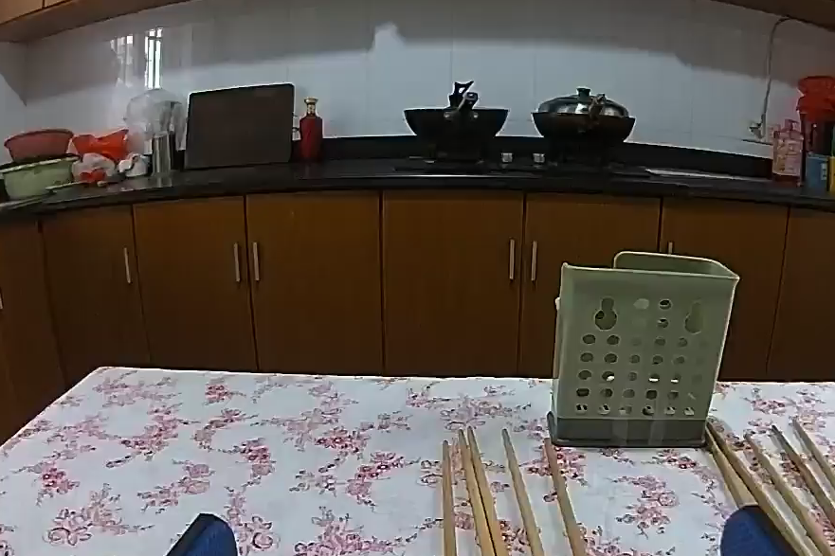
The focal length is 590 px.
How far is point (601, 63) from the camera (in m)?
1.882
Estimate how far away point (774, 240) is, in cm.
154.1
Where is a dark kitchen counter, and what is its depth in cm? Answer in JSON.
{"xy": [482, 172], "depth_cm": 148.8}
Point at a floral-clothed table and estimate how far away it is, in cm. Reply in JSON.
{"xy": [293, 492], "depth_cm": 37.4}
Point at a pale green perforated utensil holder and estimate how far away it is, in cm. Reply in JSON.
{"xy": [639, 348], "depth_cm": 41.9}
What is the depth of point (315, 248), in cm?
151.3
